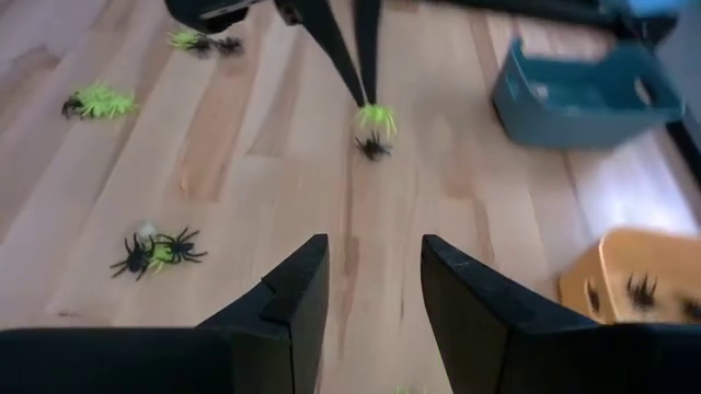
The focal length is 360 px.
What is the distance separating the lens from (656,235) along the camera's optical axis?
243 millimetres

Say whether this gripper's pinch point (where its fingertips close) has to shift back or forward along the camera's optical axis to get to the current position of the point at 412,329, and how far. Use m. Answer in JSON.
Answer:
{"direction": "forward", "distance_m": 0.135}

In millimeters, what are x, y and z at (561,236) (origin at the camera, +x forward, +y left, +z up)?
(299, -180, -37)

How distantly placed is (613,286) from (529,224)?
7.5cm

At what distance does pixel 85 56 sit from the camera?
0.335 meters

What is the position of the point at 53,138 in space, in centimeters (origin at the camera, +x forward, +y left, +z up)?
(28.4, 23.8, 4.5)

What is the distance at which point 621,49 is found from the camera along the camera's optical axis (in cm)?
36.1

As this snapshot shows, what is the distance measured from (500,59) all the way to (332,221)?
0.296m

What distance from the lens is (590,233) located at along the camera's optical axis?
0.305 metres

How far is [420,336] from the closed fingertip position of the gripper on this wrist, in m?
0.159

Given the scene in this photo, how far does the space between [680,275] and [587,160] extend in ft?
0.406

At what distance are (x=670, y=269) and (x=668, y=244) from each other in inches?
1.56

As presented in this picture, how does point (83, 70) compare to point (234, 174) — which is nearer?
point (234, 174)

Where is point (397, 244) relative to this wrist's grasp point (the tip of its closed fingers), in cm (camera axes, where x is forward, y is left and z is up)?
(16.6, -2.7, -2.1)

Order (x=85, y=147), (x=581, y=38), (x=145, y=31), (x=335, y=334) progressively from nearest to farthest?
1. (x=335, y=334)
2. (x=85, y=147)
3. (x=145, y=31)
4. (x=581, y=38)

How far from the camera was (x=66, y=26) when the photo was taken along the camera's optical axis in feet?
1.158

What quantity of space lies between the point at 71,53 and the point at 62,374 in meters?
0.411

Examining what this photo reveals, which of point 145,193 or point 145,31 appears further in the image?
point 145,31

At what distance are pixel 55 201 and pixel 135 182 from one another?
0.176 ft

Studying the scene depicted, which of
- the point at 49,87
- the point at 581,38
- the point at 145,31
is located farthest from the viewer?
the point at 581,38

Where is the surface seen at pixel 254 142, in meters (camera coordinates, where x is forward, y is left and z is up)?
(0.309, 0.081, 0.044)

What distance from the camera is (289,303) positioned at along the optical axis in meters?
0.065

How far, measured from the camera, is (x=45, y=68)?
1.051ft

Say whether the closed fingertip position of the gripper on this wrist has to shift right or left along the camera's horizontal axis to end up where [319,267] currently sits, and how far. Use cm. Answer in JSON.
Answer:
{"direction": "left", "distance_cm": 1.7}

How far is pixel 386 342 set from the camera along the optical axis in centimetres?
23.8

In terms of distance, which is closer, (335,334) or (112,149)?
(335,334)

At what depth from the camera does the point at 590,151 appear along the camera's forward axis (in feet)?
1.171
